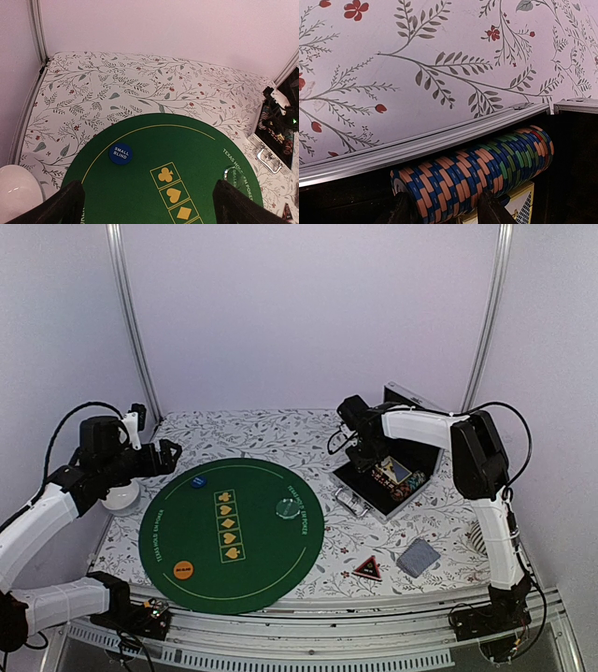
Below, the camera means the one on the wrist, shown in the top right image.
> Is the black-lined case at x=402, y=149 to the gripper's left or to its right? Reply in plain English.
In this image, the black-lined case at x=402, y=149 sits on the gripper's left.
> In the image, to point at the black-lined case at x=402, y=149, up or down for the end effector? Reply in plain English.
Judging by the wrist camera, the tool tip reaches alignment with the black-lined case at x=402, y=149 by moving up.
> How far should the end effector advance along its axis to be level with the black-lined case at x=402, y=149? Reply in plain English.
Looking down the gripper's axis, the fingertips are behind the black-lined case at x=402, y=149 by 1.4 centimeters.
